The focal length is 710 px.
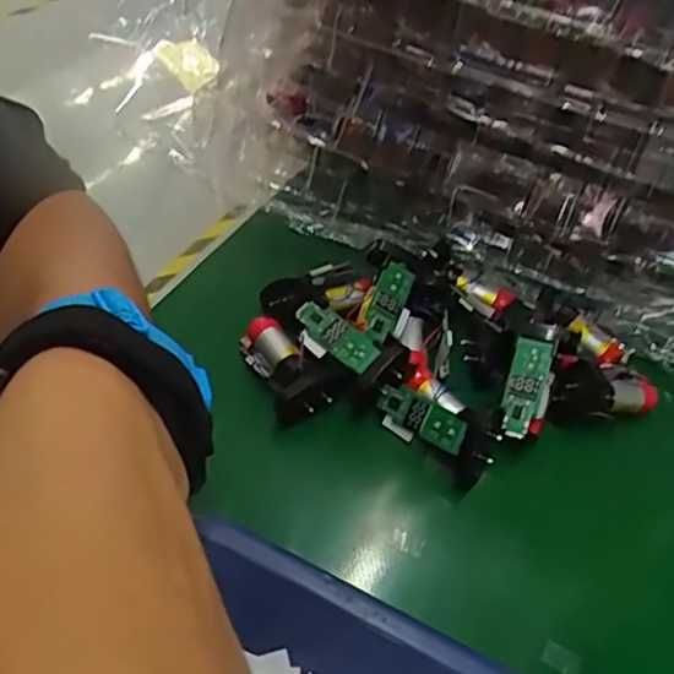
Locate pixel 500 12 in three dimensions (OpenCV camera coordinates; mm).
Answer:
(58, -116, 255)

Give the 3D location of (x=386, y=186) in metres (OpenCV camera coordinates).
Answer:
(0.026, -0.079, 0.377)

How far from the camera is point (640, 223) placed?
12.82 inches

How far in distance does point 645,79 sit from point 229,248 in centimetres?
26.3

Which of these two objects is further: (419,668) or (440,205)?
(440,205)

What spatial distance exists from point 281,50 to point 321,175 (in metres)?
0.07

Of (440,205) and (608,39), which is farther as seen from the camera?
(440,205)

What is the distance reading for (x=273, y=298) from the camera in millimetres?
338

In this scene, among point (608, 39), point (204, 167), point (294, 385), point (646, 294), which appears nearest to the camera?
point (608, 39)

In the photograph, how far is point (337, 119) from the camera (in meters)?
0.36

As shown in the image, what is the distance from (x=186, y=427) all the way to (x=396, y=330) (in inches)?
6.17

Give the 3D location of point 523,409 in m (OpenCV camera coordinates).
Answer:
(0.078, 0.030, 0.296)

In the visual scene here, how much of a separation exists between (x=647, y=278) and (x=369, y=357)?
0.459ft

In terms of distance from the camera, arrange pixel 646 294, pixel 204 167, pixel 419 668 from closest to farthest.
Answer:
pixel 419 668 < pixel 646 294 < pixel 204 167

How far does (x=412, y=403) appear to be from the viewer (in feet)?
0.97

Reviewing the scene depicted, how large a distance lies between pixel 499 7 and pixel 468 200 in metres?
0.11

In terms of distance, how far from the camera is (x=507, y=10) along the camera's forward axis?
252 mm

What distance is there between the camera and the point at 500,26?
262 millimetres

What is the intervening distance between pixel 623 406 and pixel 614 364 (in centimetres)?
2.2

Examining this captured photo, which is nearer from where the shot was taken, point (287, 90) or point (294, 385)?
point (294, 385)

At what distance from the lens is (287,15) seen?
0.35 meters

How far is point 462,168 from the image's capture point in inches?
13.81

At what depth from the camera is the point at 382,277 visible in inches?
12.98
